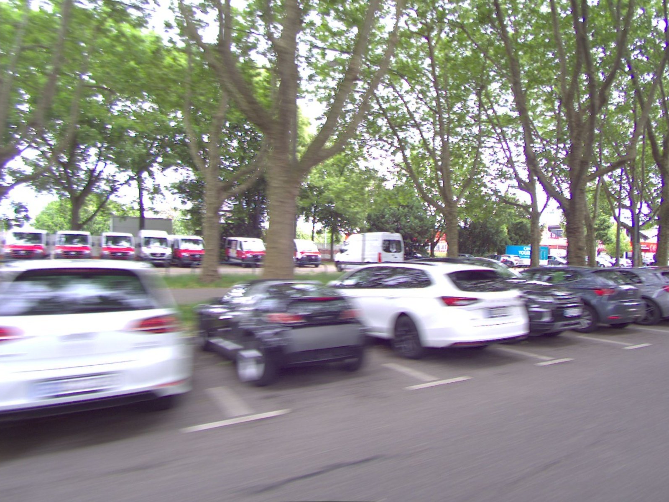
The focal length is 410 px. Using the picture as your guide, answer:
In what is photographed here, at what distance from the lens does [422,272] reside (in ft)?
20.2

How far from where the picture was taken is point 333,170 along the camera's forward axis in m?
41.8

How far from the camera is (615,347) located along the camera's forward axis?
22.8 feet

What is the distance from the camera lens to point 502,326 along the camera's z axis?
5985mm

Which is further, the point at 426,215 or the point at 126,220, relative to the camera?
the point at 426,215

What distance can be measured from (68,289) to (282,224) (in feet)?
23.7

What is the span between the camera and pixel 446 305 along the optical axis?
19.0ft

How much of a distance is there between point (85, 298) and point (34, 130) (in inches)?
520

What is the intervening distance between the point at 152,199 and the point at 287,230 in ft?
132

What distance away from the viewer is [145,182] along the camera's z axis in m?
42.1

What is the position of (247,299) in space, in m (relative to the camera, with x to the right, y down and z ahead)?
(-1.08, 0.58, 5.10)

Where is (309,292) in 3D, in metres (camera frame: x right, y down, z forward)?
(-0.31, 0.49, 5.06)

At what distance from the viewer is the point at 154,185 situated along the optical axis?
138ft

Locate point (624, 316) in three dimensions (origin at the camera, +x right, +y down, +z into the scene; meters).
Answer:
(6.39, 1.38, 9.11)

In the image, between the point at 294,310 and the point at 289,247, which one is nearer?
the point at 294,310

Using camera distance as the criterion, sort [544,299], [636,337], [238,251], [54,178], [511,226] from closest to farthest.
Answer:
1. [544,299]
2. [636,337]
3. [238,251]
4. [54,178]
5. [511,226]

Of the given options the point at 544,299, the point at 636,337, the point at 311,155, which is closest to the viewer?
the point at 544,299

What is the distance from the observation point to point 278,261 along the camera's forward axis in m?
10.2

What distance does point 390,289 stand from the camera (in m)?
6.62

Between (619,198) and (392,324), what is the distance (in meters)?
42.0

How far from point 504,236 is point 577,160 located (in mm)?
41528

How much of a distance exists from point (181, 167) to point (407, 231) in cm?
2410

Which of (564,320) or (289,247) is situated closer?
(564,320)
